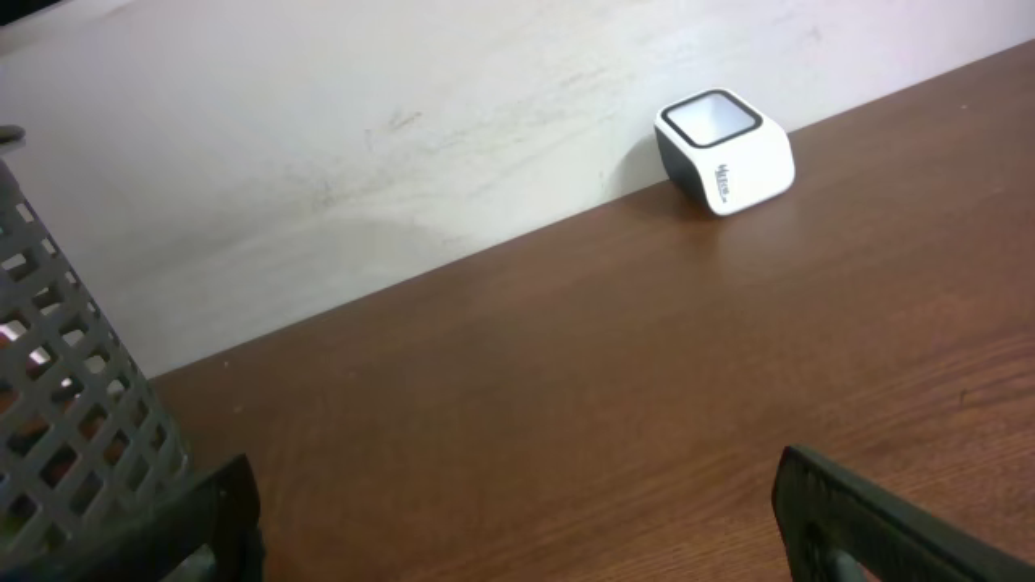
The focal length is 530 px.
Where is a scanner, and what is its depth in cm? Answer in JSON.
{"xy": [723, 152], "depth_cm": 47.8}
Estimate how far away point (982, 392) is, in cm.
26.0
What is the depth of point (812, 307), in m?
0.35
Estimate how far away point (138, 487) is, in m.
0.31
